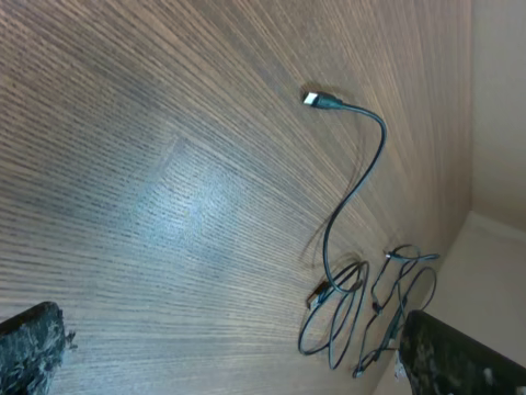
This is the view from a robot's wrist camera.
- Measure the gap from the fingertips to the plug at column 312, row 99. Measure in cm.
- ~16.3cm
